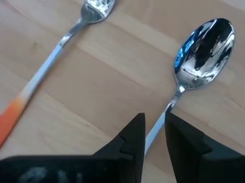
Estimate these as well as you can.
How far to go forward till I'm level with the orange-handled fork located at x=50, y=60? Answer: 0.038 meters.
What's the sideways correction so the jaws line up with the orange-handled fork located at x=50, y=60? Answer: Left: 0.085 meters.
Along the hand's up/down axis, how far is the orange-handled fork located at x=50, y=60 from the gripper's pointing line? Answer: Up: 0.033 meters.
